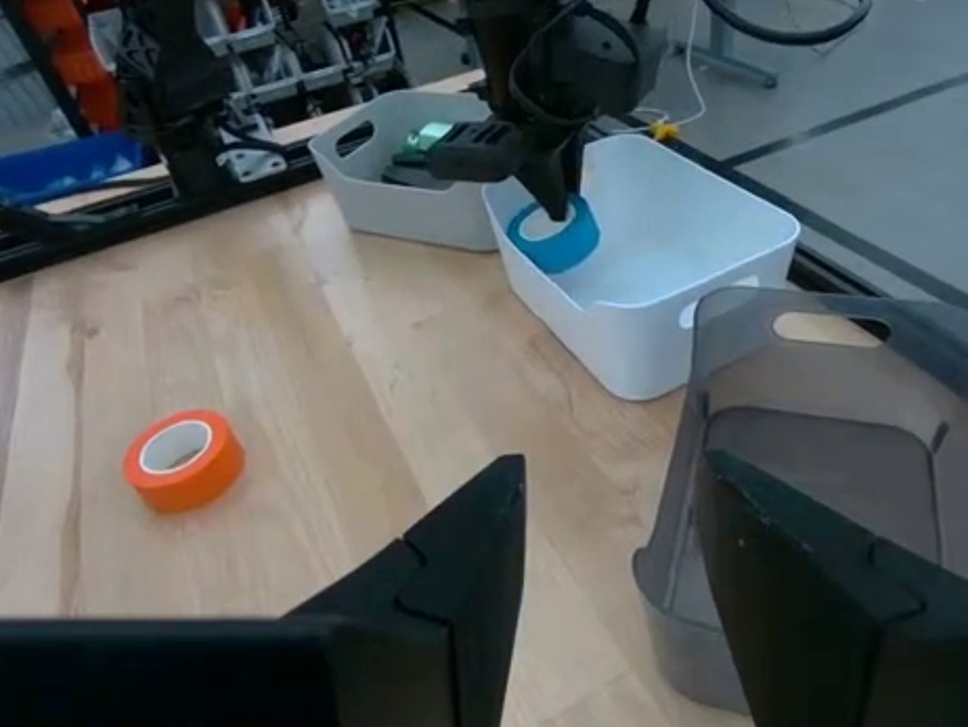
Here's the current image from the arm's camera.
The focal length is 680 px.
I need to move sideways to line up with the white bin seen at (696, 239), and the move is 0.104 m to the right.
The gap between the jaw tips and the orange tape seen at (185, 459) is about 0.395 m.
For the fingertips to be even with the blue tape roll seen at (556, 254), the arm must advance 0.383 m.
Along where the gripper points, the separation between its tips and the white bin seen at (696, 239) is 0.408 m.
